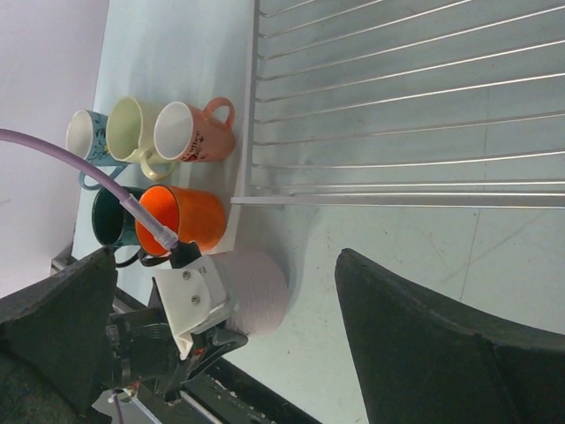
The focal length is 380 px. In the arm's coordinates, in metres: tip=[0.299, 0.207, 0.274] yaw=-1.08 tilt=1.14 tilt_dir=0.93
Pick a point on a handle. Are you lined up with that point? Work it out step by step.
Handle: pixel (219, 102)
Going straight down, the gripper lands at: (422, 246)
Gap right in the picture ≈ -0.189 m
Gap up in the picture ≈ 0.160 m
Picture right, in the arm's axes = (cos(yaw), sin(yaw)) = (cos(-1.08), sin(-1.08)) = (0.471, -0.882)
Picture up, in the arm's axes = (-sin(yaw), cos(yaw)) = (0.882, 0.471)
Move = gap right × picture right + gap up × picture up = -0.189 × (0.471, -0.882) + 0.160 × (0.882, 0.471) = (0.052, 0.242) m
Goal = tip + move = (0.299, 0.207) + (0.052, 0.242) = (0.351, 0.449) m
Distance to move = √(0.052² + 0.242²) = 0.248 m
Lined up (within 0.02 m)? 0.248 ≥ 0.02, so no
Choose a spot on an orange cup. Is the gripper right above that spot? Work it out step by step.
Orange cup: pixel (185, 208)
Going straight down, the gripper lands at: (422, 246)
Gap right in the picture ≈ -0.237 m
Gap up in the picture ≈ 0.043 m
Picture right, in the arm's axes = (cos(yaw), sin(yaw)) = (cos(-1.08), sin(-1.08)) = (0.471, -0.882)
Picture up, in the arm's axes = (-sin(yaw), cos(yaw)) = (0.882, 0.471)
Move = gap right × picture right + gap up × picture up = -0.237 × (0.471, -0.882) + 0.043 × (0.882, 0.471) = (-0.074, 0.229) m
Goal = tip + move = (0.299, 0.207) + (-0.074, 0.229) = (0.225, 0.436) m
Distance to move = √((-0.074)² + 0.229²) = 0.241 m
Lined up (within 0.02 m)? 0.241 ≥ 0.02, so no
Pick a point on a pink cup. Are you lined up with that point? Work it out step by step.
Pink cup: pixel (193, 139)
Going straight down, the gripper lands at: (422, 246)
Gap right in the picture ≈ -0.212 m
Gap up in the picture ≈ 0.118 m
Picture right, in the arm's axes = (cos(yaw), sin(yaw)) = (cos(-1.08), sin(-1.08)) = (0.471, -0.882)
Picture up, in the arm's axes = (-sin(yaw), cos(yaw)) = (0.882, 0.471)
Move = gap right × picture right + gap up × picture up = -0.212 × (0.471, -0.882) + 0.118 × (0.882, 0.471) = (0.004, 0.243) m
Goal = tip + move = (0.299, 0.207) + (0.004, 0.243) = (0.303, 0.450) m
Distance to move = √(0.004² + 0.243²) = 0.243 m
Lined up (within 0.02 m)? 0.243 ≥ 0.02, so no
